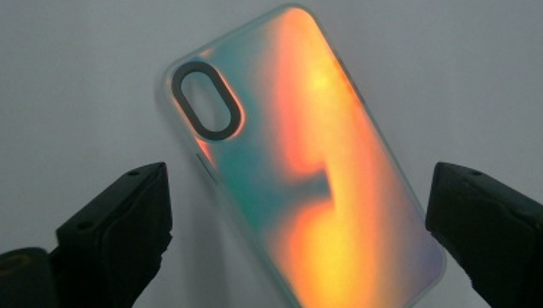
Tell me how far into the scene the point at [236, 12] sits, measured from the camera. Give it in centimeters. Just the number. 13.8
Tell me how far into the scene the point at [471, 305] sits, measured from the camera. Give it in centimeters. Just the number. 16.0
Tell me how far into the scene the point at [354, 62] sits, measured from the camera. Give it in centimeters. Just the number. 15.0
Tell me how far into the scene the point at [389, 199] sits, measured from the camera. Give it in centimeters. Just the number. 15.1
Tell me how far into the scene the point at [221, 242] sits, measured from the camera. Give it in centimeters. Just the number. 13.3
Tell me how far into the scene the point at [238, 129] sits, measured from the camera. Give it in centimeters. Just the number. 13.6
